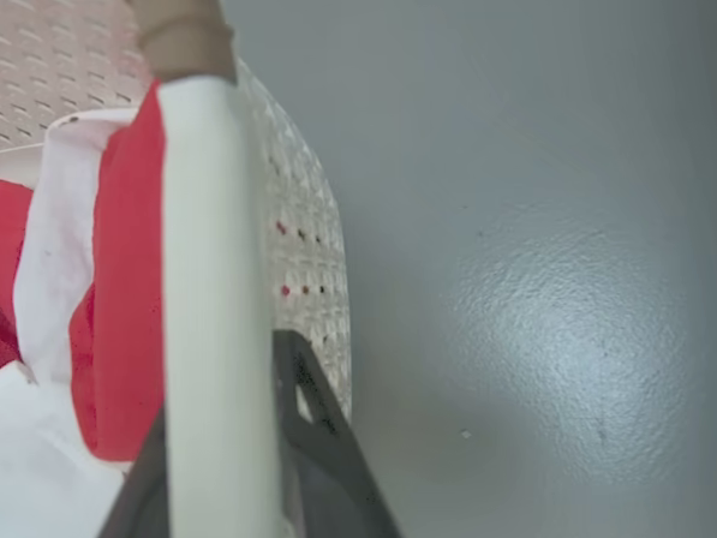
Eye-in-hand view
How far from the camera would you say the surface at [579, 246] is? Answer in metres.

Maybe 0.244 metres.

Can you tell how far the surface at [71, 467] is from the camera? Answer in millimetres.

I'd say 156 millimetres.

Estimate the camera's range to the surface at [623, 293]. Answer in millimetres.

Roughly 243 millimetres from the viewpoint.

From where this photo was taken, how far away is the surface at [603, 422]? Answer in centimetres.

Estimated at 23.8 centimetres.

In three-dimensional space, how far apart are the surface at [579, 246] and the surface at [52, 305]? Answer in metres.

Straight line: 0.192 metres.

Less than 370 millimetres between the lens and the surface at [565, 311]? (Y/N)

Y

